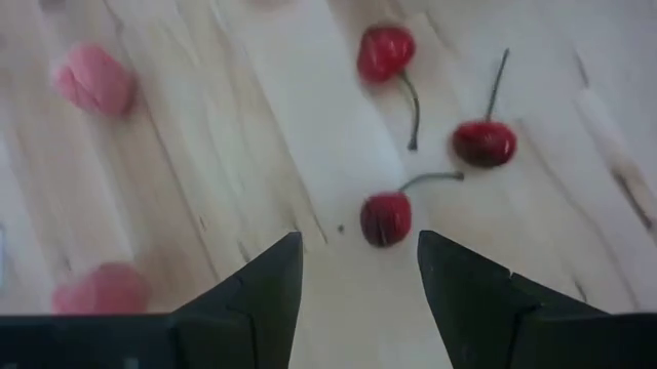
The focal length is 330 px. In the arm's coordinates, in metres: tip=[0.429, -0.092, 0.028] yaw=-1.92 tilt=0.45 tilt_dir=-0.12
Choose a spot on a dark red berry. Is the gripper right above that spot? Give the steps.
Dark red berry: at (485, 139)
Going straight down, the gripper lands at: (363, 237)
Offset right in the picture ≈ 0.048 m
Offset up in the picture ≈ 0.039 m
Picture right, in the arm's axes = (cos(yaw), sin(yaw)) = (cos(-1.92), sin(-1.92)) = (-0.342, -0.940)
Picture up, in the arm's axes = (-sin(yaw), cos(yaw)) = (0.940, -0.342)
Move = offset right × picture right + offset up × picture up = 0.048 × (-0.342, -0.940) + 0.039 × (0.940, -0.342) = (0.020, -0.058) m
Target = tip + move = (0.429, -0.092) + (0.020, -0.058) = (0.449, -0.150) m
Length of the move = √(0.020² + (-0.058)²) = 0.061 m
Lined up (within 0.02 m)? 0.061 ≥ 0.02, so no
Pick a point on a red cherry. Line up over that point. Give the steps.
Red cherry: at (386, 206)
Going straight down, the gripper lands at: (363, 237)
Offset right in the picture ≈ 0.009 m
Offset up in the picture ≈ 0.012 m
Picture right, in the arm's axes = (cos(yaw), sin(yaw)) = (cos(-1.92), sin(-1.92)) = (-0.342, -0.940)
Picture up, in the arm's axes = (-sin(yaw), cos(yaw)) = (0.940, -0.342)
Move = offset right × picture right + offset up × picture up = 0.009 × (-0.342, -0.940) + 0.012 × (0.940, -0.342) = (0.008, -0.013) m
Target = tip + move = (0.429, -0.092) + (0.008, -0.013) = (0.437, -0.105) m
Length of the move = √(0.008² + (-0.013)²) = 0.015 m
Already lined up (within 0.02 m)? 0.015 < 0.02, so yes
